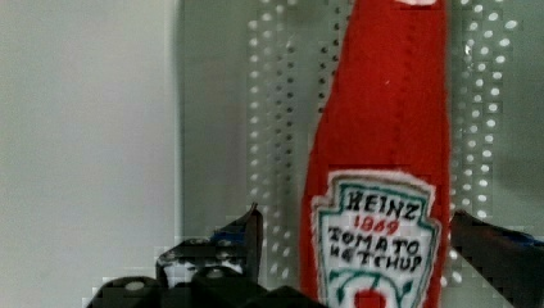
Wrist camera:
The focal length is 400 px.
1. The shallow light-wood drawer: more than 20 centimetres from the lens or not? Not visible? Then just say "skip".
skip
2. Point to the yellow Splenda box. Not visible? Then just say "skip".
skip
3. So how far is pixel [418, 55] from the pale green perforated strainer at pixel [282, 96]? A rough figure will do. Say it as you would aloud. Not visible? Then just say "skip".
Seven centimetres
